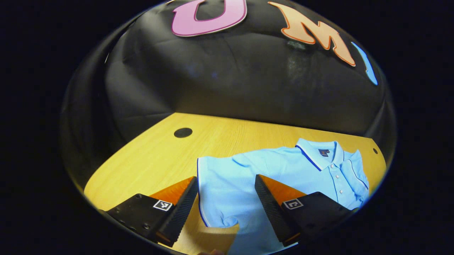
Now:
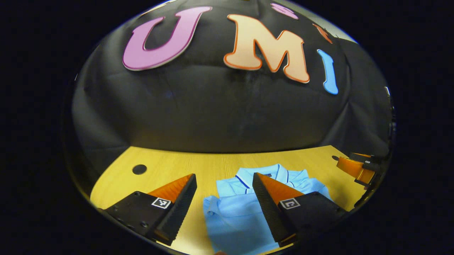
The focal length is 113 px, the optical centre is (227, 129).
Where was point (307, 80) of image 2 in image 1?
[354, 64]
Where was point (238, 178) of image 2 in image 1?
[299, 148]
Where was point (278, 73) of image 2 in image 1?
[330, 51]
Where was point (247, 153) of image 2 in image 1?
[301, 129]
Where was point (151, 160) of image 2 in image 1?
[198, 125]
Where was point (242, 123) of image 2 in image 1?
[302, 92]
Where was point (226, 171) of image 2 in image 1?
[284, 140]
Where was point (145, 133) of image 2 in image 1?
[196, 96]
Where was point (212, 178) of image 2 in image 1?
[270, 145]
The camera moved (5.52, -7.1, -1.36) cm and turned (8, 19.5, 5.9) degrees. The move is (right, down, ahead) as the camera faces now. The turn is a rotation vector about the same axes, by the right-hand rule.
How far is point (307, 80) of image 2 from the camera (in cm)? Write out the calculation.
In image 1: (354, 64)
Lens distortion: too large to triangulate
Depth by eye ≈ 30.0 cm
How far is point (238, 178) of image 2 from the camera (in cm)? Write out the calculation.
In image 1: (299, 148)
Lens distortion: too large to triangulate
Depth by eye ≈ 25.9 cm
